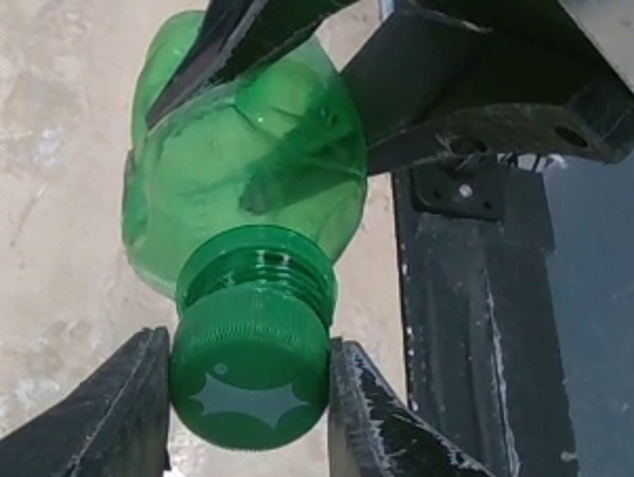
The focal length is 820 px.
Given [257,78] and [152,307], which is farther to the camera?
[152,307]

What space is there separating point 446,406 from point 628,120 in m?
0.345

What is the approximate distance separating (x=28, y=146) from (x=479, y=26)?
32.8 centimetres

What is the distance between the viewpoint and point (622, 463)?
525 mm

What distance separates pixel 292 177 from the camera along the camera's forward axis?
0.605 feet

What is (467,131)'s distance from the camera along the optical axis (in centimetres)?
19.9

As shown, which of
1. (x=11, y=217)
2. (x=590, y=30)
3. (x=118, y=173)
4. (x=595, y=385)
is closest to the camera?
(x=590, y=30)

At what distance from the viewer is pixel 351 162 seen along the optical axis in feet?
0.646

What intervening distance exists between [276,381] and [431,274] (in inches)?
15.73

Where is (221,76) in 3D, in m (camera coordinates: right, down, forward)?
(-0.024, -0.040, 0.204)

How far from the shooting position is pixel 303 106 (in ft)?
0.638

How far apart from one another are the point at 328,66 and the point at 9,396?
26.8 centimetres

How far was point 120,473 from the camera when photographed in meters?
0.102

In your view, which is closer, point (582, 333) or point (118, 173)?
point (118, 173)

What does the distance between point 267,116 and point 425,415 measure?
0.335 metres

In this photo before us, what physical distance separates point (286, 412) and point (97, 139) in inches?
14.63

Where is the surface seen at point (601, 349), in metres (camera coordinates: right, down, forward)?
(0.192, 0.075, 0.561)

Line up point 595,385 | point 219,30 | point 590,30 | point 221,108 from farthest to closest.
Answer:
point 595,385
point 219,30
point 221,108
point 590,30

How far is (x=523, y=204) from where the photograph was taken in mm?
594

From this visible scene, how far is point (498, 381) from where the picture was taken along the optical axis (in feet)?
1.693

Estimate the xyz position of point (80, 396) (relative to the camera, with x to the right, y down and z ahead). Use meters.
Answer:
(-0.032, 0.021, 0.111)

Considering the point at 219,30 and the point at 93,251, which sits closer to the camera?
the point at 219,30

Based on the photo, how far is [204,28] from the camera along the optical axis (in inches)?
8.97
